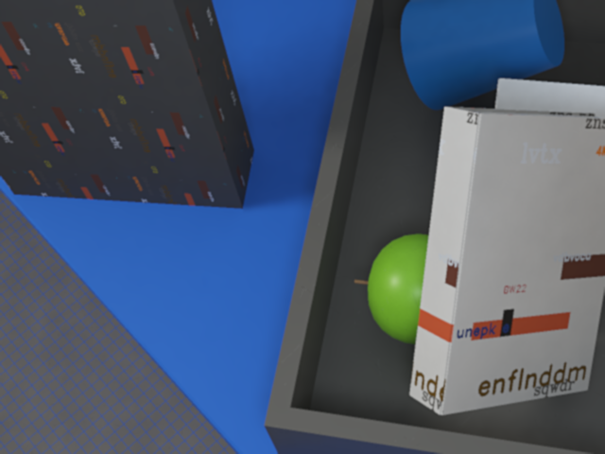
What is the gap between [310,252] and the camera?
614mm

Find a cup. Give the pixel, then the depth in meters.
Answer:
(476,45), 0.659 meters

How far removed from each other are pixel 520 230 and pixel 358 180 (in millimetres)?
208

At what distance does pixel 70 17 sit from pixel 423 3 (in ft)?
0.90

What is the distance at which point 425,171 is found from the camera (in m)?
0.72

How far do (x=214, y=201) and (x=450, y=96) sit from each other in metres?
0.20

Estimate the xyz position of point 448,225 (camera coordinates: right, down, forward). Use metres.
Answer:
(0.085, -0.001, 0.527)

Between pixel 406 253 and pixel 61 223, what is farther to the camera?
pixel 61 223

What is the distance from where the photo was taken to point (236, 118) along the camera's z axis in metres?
0.69

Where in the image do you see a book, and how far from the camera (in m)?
(511, 259), 0.539 m

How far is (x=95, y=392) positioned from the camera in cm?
133.1

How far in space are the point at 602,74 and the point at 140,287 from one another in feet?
1.35

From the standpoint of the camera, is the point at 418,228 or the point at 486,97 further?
the point at 486,97

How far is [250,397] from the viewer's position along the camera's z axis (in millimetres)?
646

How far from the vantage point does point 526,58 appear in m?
0.65

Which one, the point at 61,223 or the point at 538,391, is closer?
the point at 538,391

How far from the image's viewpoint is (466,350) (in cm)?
53.8

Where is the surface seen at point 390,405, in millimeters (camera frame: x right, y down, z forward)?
(61, 123, 629)

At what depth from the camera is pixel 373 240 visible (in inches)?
27.34
